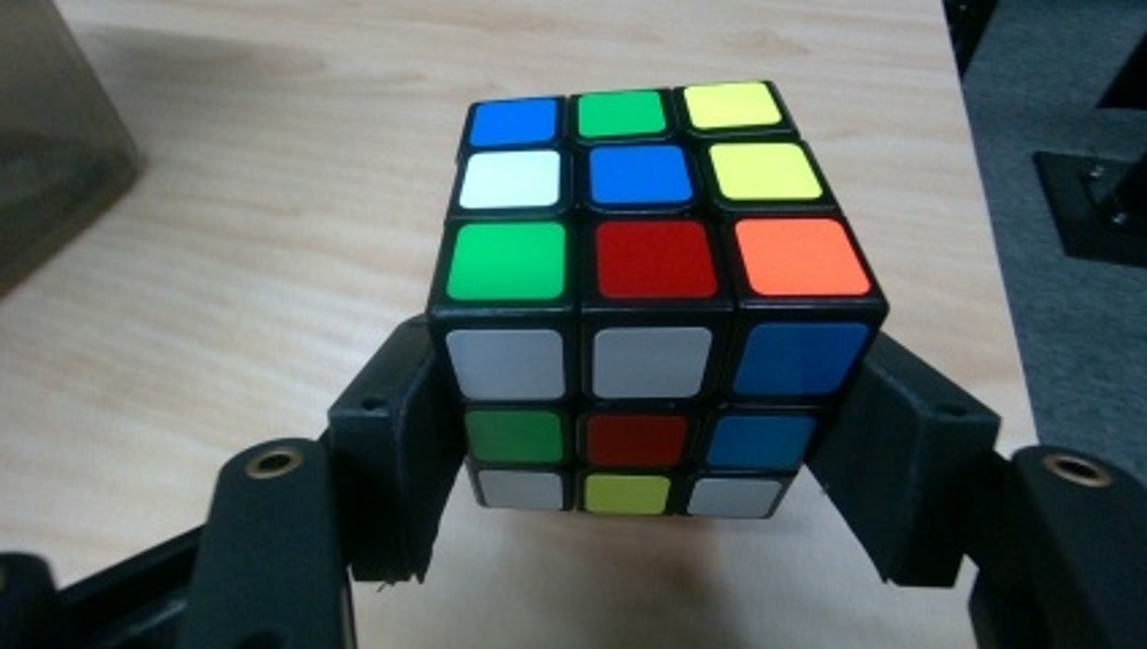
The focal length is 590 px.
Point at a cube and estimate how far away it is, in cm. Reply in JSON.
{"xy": [650, 271], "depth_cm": 7.1}
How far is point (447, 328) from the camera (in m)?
0.071
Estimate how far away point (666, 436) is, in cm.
8.5
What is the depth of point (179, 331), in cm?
17.2
